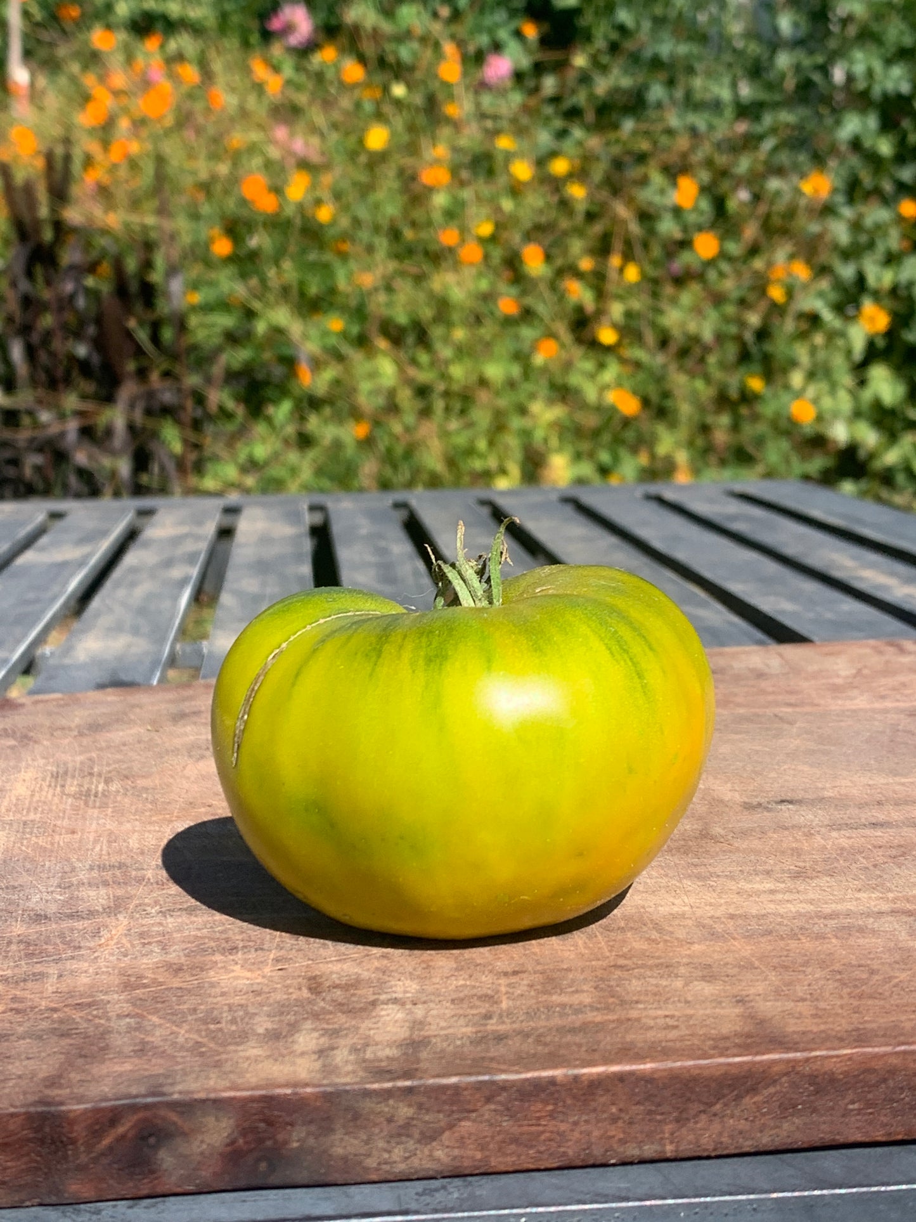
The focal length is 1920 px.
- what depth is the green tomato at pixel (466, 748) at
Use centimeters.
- 36.5 cm
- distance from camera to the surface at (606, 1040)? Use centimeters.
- 35.1 cm
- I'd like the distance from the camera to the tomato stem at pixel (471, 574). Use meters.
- 0.397 m
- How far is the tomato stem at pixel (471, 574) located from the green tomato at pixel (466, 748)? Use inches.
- 1.8 in
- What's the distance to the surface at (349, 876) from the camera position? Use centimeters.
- 37.7 cm
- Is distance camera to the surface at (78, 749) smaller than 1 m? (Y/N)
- Y
